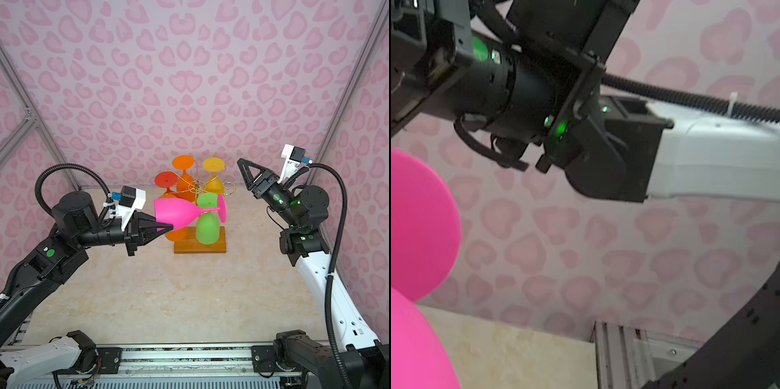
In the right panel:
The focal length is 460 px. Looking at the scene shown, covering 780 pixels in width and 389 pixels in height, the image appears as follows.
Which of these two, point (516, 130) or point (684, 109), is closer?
point (516, 130)

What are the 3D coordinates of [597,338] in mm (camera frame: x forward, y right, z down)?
(806, 15, 237)

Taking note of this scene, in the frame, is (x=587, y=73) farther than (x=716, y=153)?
No

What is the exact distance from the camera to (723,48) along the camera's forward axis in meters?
0.699

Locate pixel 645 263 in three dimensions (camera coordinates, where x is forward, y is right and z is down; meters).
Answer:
(0.814, 0.093, 0.113)

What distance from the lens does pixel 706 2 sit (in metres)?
0.678

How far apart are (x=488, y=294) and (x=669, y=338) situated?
335 mm

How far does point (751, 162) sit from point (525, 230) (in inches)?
19.22

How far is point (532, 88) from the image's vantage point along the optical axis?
317 millimetres

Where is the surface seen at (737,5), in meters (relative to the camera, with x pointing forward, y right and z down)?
(0.682, 0.183, -0.223)

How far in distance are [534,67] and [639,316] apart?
0.617m

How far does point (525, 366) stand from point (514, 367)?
0.018 metres

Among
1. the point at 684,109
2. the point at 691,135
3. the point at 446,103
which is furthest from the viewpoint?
the point at 684,109

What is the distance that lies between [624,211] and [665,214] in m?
0.063

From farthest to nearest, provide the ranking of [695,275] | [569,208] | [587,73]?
[695,275] > [569,208] > [587,73]

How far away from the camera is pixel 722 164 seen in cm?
35.0

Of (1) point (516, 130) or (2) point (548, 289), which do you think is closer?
(1) point (516, 130)

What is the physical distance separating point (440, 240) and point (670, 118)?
0.217 metres

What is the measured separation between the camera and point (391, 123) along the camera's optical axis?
27.2 centimetres

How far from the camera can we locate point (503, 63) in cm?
29.7

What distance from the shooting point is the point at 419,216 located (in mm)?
167

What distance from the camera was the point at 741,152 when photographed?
0.348 m

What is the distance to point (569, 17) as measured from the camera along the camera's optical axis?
29.8 cm
